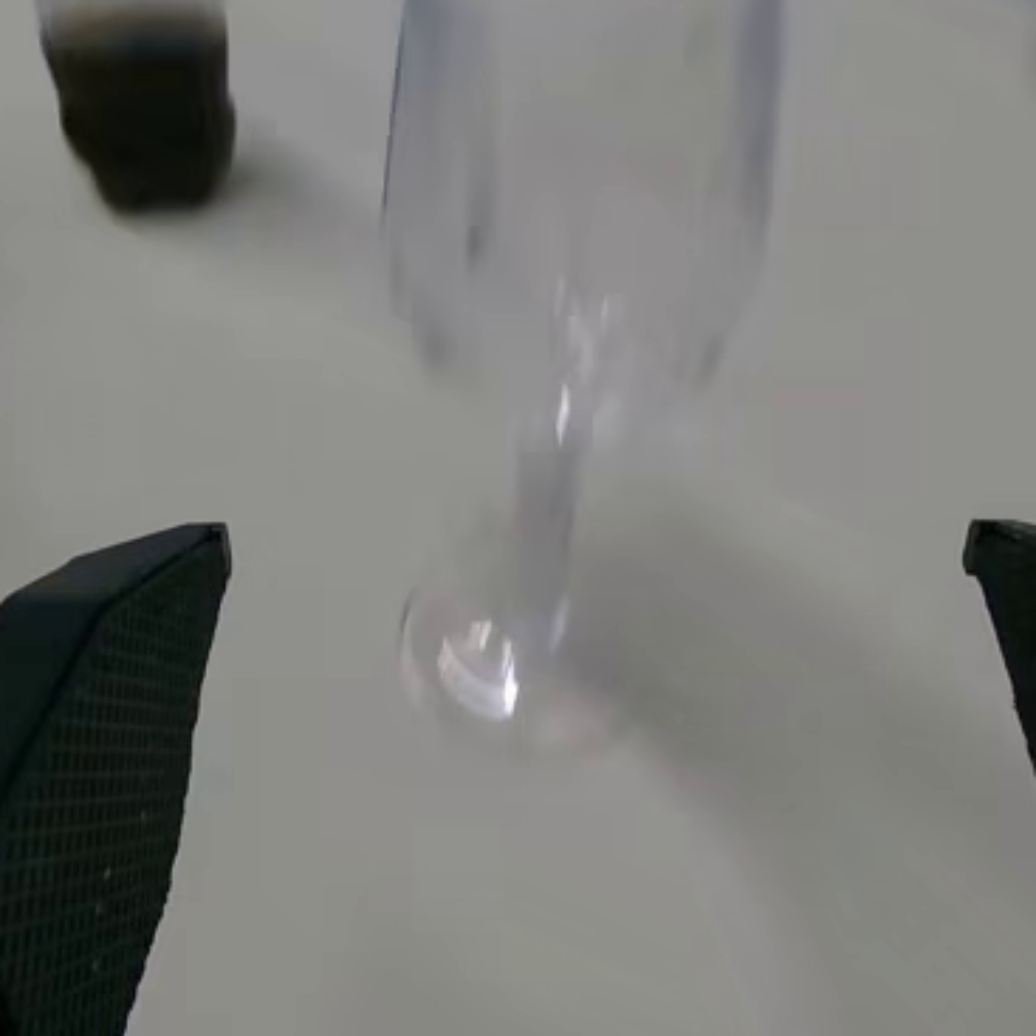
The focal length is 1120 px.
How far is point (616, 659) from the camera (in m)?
0.282
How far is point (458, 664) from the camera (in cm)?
28.0
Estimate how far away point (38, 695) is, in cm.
6.6
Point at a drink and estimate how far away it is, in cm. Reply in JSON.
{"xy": [122, 134], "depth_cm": 40.0}
